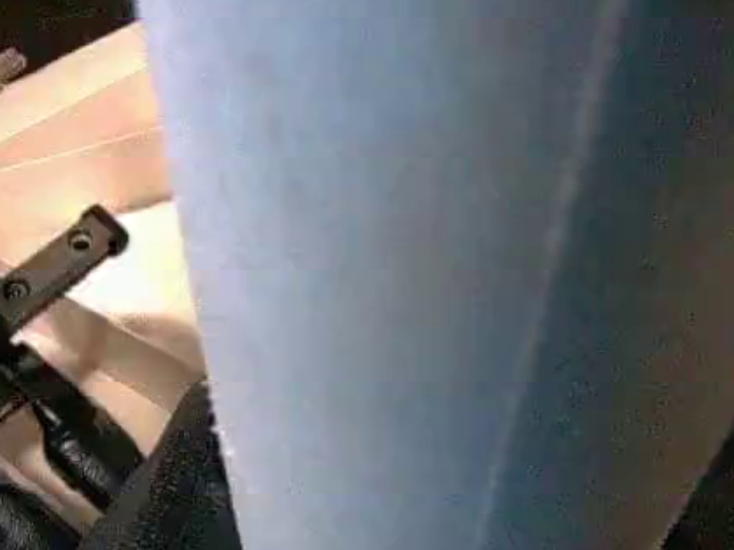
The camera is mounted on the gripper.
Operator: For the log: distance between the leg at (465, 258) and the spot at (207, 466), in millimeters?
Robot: 51
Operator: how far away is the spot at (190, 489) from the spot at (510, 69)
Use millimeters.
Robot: 60
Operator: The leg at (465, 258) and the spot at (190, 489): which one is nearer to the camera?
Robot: leg at (465, 258)
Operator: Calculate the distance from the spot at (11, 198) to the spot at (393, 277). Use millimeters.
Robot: 337
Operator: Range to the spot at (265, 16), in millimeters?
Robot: 40
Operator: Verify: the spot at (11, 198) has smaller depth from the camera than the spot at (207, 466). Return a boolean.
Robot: false
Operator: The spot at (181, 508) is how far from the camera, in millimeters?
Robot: 74
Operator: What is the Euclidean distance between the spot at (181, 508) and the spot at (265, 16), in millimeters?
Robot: 55
